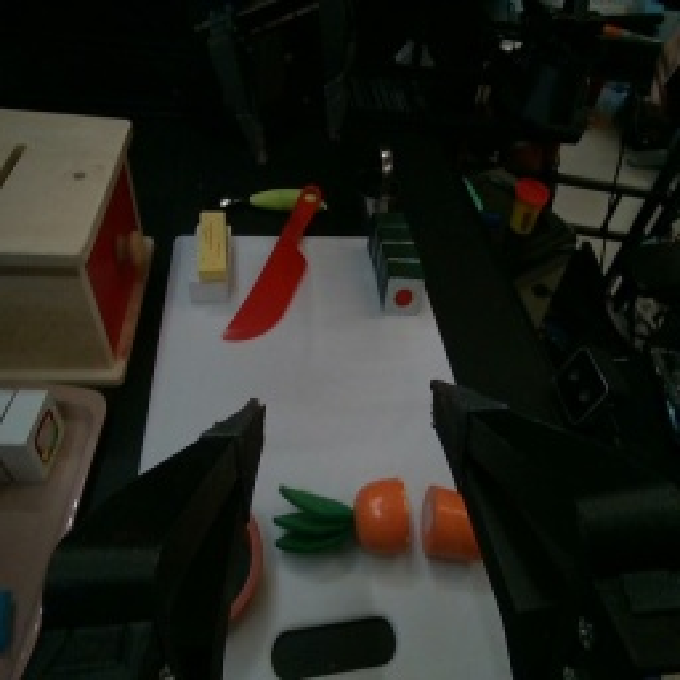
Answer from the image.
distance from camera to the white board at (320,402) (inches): 14.4
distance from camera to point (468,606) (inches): 11.3
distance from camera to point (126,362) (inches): 13.9
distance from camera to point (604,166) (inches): 90.2
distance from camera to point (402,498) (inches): 11.1
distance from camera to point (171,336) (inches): 15.1
